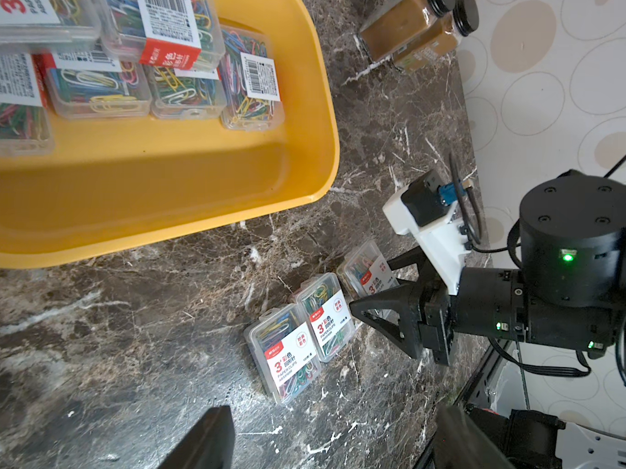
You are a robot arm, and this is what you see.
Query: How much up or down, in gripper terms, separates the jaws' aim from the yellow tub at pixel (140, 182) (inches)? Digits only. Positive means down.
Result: -1.2
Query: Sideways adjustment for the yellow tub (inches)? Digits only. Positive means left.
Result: +5.2
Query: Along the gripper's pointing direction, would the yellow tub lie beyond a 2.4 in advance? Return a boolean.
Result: True
